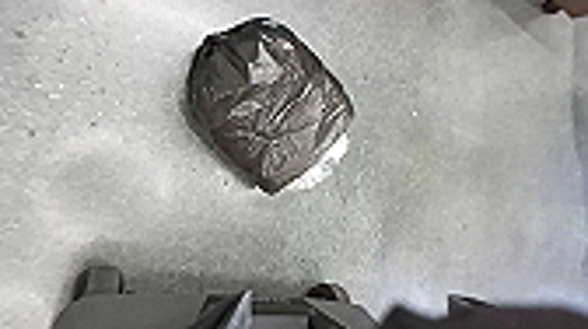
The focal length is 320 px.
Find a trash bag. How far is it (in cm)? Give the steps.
Position in the image: (271, 106)
Opposite edges: (206, 37), (323, 163)
Size in pixels = √((323 - 206)² + (163 - 37)²) = 172 px
Physical size ≈ 36.1 cm
Depth = focal length × physical size / size in pixels = 320 × 36.1 / 172 = 67.2 cm
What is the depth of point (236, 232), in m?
0.805
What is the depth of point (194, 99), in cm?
65.8
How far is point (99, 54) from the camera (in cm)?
63.8
